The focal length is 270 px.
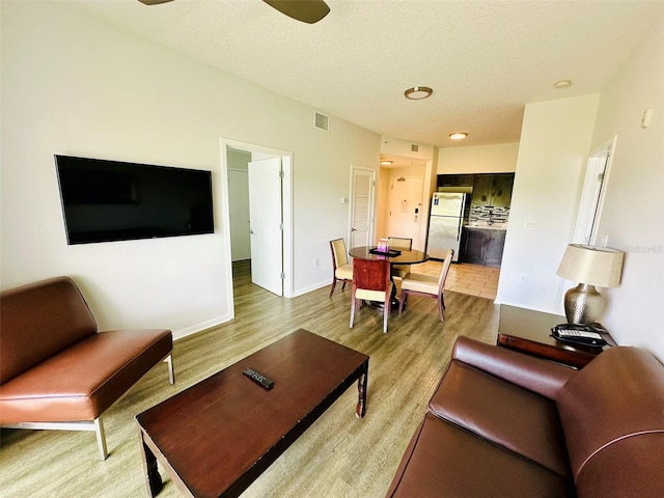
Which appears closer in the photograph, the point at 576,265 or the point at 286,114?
the point at 576,265

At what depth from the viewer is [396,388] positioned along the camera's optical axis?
2.13m

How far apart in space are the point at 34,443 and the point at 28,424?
23 centimetres

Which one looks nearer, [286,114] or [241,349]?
[241,349]

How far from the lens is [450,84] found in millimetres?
2924

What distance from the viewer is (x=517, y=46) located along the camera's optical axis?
219 cm

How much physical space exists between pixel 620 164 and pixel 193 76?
3.74 m

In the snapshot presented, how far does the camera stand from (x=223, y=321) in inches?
124

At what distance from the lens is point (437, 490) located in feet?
3.08

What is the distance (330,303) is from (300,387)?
7.64ft

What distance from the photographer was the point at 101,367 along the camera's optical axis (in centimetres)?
157

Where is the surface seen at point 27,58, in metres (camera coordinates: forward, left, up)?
(1.75, 1.97, 1.23)

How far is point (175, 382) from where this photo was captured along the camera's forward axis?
2.13 metres

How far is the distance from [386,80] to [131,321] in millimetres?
3440

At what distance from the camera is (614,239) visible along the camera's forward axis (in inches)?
80.3

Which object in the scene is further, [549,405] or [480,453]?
[549,405]

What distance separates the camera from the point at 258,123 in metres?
3.16

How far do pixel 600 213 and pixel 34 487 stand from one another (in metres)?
4.43

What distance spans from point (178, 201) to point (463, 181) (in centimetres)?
604

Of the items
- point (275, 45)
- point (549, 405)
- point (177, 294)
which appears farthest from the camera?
point (177, 294)

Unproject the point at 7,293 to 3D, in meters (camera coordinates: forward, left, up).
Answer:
(1.63, 1.96, -0.27)

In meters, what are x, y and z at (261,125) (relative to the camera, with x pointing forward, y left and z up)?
(3.20, 0.83, 1.47)

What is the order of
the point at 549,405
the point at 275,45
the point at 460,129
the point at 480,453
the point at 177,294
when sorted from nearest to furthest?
the point at 480,453
the point at 549,405
the point at 275,45
the point at 177,294
the point at 460,129
